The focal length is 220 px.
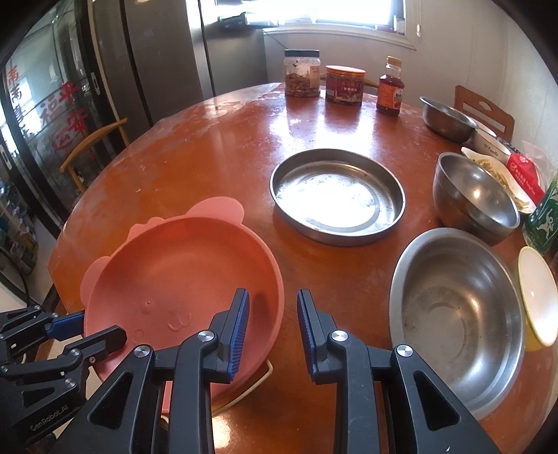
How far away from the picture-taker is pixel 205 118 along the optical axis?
0.412 m

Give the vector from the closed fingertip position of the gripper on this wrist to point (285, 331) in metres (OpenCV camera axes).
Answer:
(0.006, 0.028, 0.011)

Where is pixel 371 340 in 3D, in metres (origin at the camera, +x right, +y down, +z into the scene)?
(0.068, 0.072, 0.129)

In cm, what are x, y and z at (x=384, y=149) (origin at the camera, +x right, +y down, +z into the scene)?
(17.2, -14.1, 28.8)

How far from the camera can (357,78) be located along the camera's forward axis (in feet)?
1.224

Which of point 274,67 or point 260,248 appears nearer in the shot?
point 260,248

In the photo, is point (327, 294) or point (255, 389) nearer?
point (255, 389)

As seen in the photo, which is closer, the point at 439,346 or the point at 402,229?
the point at 439,346

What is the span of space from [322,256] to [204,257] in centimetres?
9.6

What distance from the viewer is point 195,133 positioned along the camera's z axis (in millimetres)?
358

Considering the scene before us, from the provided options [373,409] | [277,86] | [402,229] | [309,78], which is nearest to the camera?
[373,409]

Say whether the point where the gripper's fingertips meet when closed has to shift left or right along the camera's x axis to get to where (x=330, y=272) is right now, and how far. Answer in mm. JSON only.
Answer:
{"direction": "right", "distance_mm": 43}

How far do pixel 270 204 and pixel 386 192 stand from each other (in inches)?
5.13

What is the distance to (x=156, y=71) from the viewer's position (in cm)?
69.9

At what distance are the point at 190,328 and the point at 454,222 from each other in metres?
0.246

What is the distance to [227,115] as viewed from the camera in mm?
410

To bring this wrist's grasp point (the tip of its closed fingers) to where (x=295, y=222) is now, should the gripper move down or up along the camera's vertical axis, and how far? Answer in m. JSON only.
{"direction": "up", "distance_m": 0.050}

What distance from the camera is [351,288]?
0.512ft

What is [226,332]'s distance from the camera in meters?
0.081

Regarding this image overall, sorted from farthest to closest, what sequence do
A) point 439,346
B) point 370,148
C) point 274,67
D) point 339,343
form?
1. point 274,67
2. point 370,148
3. point 439,346
4. point 339,343

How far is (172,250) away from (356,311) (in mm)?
152

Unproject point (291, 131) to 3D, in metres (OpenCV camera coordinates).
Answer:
(0.026, -0.180, 0.329)

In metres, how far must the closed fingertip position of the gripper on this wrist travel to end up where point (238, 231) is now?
0.052

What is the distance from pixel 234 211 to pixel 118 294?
12.0 cm

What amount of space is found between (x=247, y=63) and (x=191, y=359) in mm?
1322

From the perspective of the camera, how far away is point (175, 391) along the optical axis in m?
0.048

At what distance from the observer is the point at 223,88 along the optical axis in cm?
84.3
